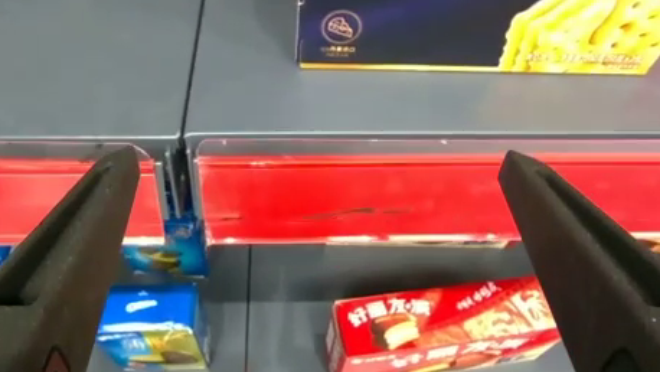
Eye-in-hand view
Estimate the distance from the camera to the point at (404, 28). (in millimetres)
The point at (404, 28) sits about 211 mm away.
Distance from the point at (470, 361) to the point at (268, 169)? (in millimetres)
roughly 416 mm
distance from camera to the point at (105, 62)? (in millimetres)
Around 221 mm.
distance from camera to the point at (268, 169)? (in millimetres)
Its depth is about 199 mm.
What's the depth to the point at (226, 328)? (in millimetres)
566 mm or so.
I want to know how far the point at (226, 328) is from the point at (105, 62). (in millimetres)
roughly 416 mm
